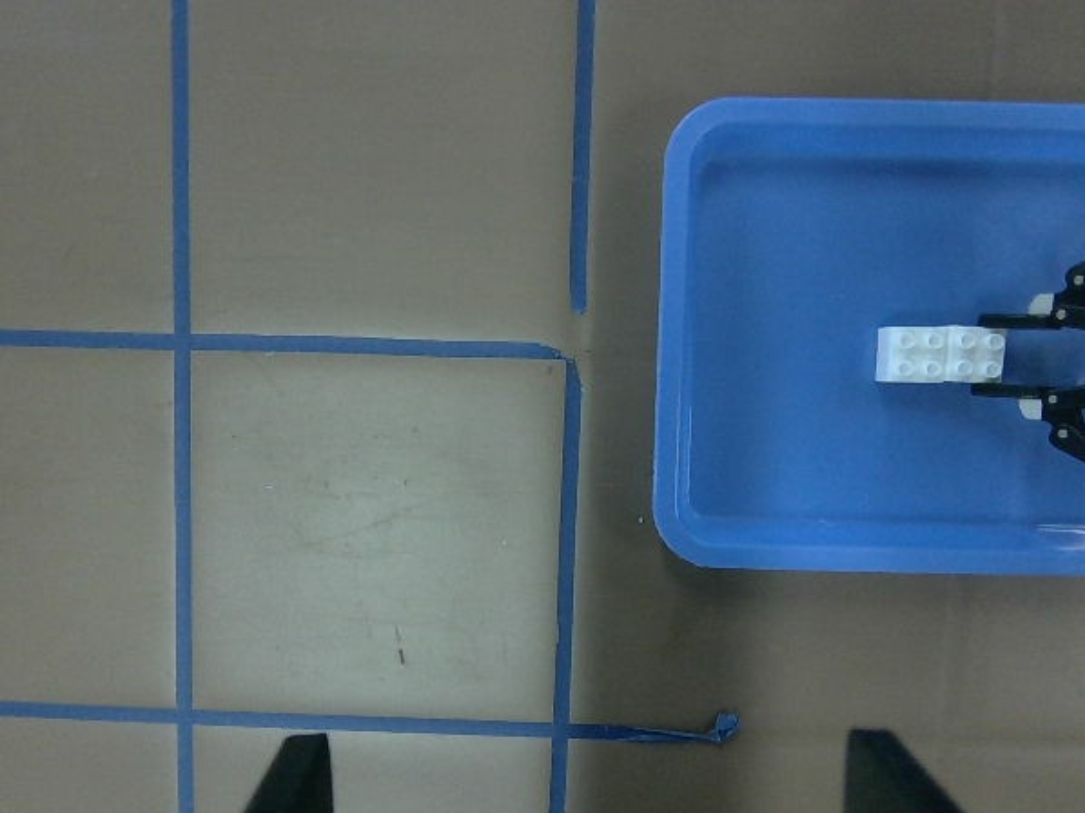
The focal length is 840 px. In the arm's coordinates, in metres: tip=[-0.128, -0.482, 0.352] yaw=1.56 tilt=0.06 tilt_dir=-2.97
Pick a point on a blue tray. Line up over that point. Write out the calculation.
Blue tray: pixel (826, 222)
Going straight down, the gripper lands at: (559, 500)
Offset right in the image ≈ 0.161 m
Offset up in the image ≈ 0.164 m
Image right, in the arm's axes = (cos(yaw), sin(yaw)) = (cos(1.56), sin(1.56)) = (0.011, 1.000)
Image up, in the arm's axes = (-sin(yaw), cos(yaw)) = (-1.000, 0.011)
Move = offset right × image right + offset up × image up = 0.161 × (0.011, 1.000) + 0.164 × (-1.000, 0.011) = (-0.162, 0.163) m
Goal = tip + move = (-0.128, -0.482) + (-0.162, 0.163) = (-0.290, -0.319) m
Length of the move = √((-0.162)² + 0.163²) = 0.230 m
Already lined up (within 0.02 m)? 0.230 ≥ 0.02, so no
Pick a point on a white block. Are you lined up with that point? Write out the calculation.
White block: pixel (915, 354)
Going straight down, the gripper lands at: (559, 500)
Offset right in the image ≈ 0.207 m
Offset up in the image ≈ 0.083 m
Image right, in the arm's axes = (cos(yaw), sin(yaw)) = (cos(1.56), sin(1.56)) = (0.011, 1.000)
Image up, in the arm's axes = (-sin(yaw), cos(yaw)) = (-1.000, 0.011)
Move = offset right × image right + offset up × image up = 0.207 × (0.011, 1.000) + 0.083 × (-1.000, 0.011) = (-0.081, 0.208) m
Goal = tip + move = (-0.128, -0.482) + (-0.081, 0.208) = (-0.209, -0.274) m
Length of the move = √((-0.081)² + 0.208²) = 0.223 m
Lined up (within 0.02 m)? 0.223 ≥ 0.02, so no
